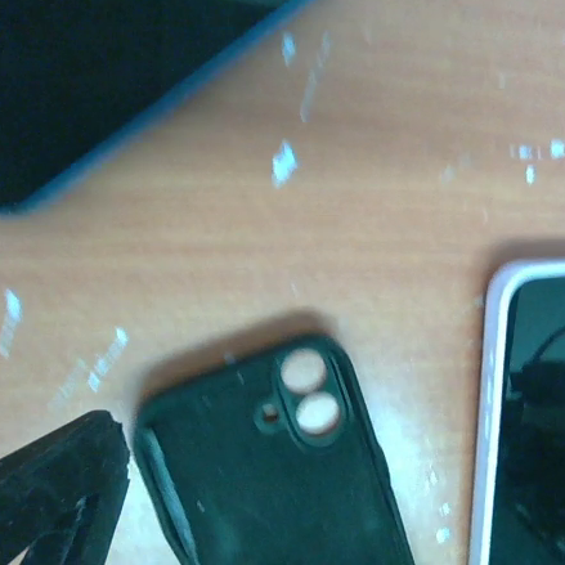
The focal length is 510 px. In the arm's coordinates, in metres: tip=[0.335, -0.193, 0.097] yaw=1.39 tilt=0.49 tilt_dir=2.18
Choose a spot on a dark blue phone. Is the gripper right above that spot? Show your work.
Dark blue phone: at (89, 50)
Going straight down, the gripper lands at: (275, 334)
Gap right in the picture ≈ -0.053 m
Gap up in the picture ≈ 0.089 m
Picture right, in the arm's axes = (cos(yaw), sin(yaw)) = (cos(1.39), sin(1.39)) = (0.180, 0.984)
Picture up, in the arm's axes = (-sin(yaw), cos(yaw)) = (-0.984, 0.180)
Move = gap right · picture right + gap up · picture up = -0.053 · (0.180, 0.984) + 0.089 · (-0.984, 0.180) = (-0.097, -0.036) m
New position = tip + move = (0.335, -0.193) + (-0.097, -0.036) = (0.238, -0.229) m
Distance to move = √((-0.097)² + (-0.036)²) = 0.103 m
Lined up (within 0.02 m)? 0.103 ≥ 0.02, so no
